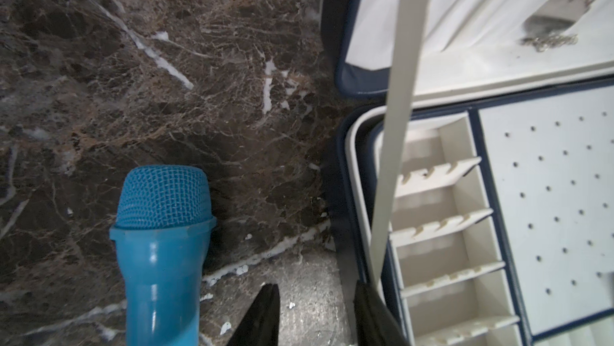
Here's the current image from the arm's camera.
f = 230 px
(1) To get the tool pointing straight at the blue toy microphone at 160,232, which way do I go and by how much?
[1] right by 8 cm / up by 1 cm
[2] left by 8 cm / up by 1 cm
Solution: 2
(2) how much further forward from the jaw tips to the blue toy microphone at 160,232
[1] 4 cm
[2] 2 cm
Solution: 2
